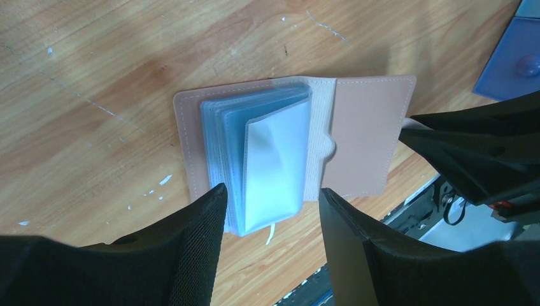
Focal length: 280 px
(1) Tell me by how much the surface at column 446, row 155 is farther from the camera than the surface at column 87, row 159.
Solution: 7.3 cm
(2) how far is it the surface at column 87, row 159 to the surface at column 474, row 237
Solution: 67.7 cm
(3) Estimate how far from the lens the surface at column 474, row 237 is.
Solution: 55.8 cm
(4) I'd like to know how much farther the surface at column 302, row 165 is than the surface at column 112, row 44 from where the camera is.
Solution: 7.0 cm
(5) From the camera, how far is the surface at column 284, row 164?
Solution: 17.8 cm
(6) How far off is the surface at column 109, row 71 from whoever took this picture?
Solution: 12.5 cm
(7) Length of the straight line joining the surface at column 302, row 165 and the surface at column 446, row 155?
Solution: 11.6 cm
